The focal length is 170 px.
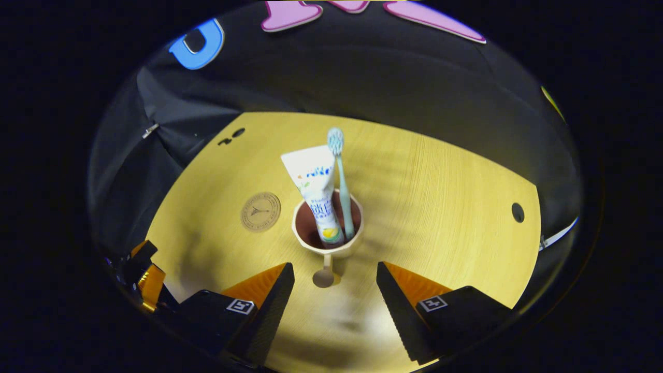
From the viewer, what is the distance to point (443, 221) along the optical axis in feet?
0.805

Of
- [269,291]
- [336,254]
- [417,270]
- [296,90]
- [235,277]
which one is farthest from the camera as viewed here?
[296,90]

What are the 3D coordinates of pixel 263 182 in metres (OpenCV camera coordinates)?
(-0.156, -0.021, 0.354)

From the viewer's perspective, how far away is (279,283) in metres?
0.100

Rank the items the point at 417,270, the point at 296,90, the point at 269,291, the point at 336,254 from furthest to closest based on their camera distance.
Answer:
the point at 296,90 → the point at 417,270 → the point at 336,254 → the point at 269,291

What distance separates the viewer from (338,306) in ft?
0.659

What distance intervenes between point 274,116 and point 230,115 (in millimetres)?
267

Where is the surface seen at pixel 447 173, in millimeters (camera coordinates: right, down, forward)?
(245, -41, 294)

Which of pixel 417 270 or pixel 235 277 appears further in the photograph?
pixel 235 277

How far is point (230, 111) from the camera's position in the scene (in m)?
0.544

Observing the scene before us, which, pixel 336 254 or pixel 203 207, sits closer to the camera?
pixel 336 254

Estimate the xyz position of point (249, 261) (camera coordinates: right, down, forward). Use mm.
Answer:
(-155, 150, 260)

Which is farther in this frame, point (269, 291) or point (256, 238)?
point (256, 238)

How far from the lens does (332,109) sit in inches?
15.45

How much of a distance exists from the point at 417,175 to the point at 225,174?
1.571 ft

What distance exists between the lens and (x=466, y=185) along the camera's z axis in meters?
0.270

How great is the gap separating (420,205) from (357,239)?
0.540ft

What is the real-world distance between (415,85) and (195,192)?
2.086ft

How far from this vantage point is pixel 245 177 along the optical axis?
374mm

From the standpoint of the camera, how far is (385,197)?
0.291 meters

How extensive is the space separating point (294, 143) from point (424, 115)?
323mm

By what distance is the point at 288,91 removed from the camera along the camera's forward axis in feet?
1.171

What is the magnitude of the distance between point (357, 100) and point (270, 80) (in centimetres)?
23.4
